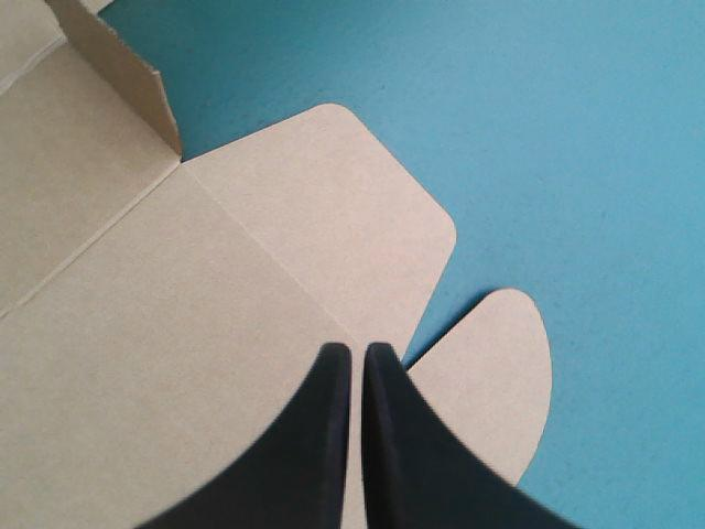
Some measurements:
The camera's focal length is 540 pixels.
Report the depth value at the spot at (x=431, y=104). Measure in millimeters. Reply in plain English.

Measured from the camera, the spot at (x=431, y=104) is 355 mm away.

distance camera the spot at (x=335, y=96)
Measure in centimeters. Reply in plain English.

The range from the camera to the spot at (x=335, y=96) is 34.5 cm.

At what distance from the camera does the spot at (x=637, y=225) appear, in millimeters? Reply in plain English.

The range from the camera to the spot at (x=637, y=225) is 368 mm.

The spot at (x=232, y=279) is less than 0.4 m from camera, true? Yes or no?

Yes.

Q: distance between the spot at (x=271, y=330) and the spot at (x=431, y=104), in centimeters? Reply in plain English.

The direct distance between the spot at (x=271, y=330) and the spot at (x=431, y=104) works out to 17.6 cm.

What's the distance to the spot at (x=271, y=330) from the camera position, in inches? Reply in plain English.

The distance from the camera to the spot at (x=271, y=330) is 12.8 in.

